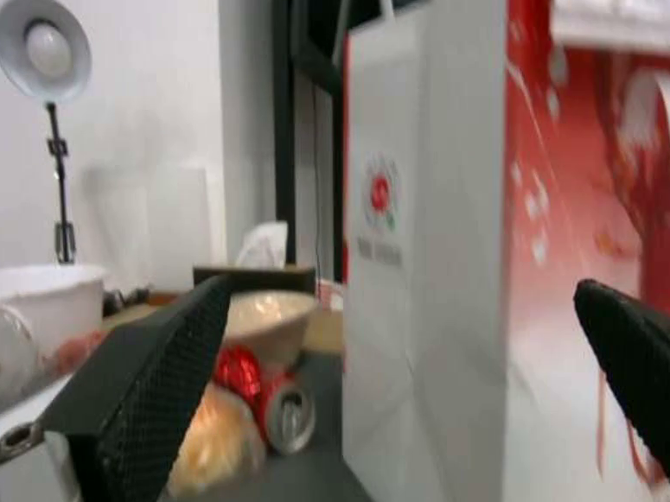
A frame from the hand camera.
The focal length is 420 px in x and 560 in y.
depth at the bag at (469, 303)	211 mm
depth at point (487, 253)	196 mm
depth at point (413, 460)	265 mm
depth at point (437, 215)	235 mm
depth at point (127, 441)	73 mm
